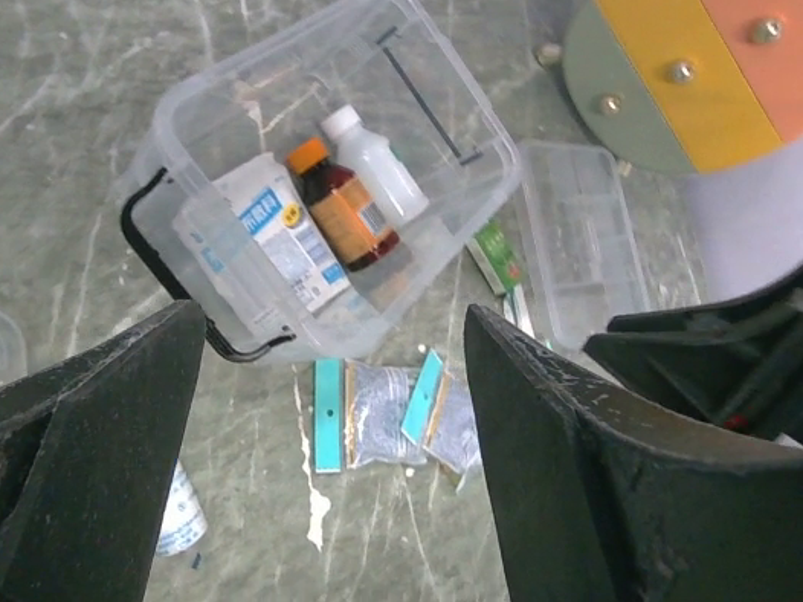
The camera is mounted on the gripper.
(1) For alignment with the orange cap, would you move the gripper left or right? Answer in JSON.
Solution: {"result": "left"}
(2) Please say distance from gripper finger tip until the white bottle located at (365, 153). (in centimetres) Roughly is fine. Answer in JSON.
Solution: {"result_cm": 31}
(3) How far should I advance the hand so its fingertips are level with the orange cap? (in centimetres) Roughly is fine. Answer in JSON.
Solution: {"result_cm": 24}
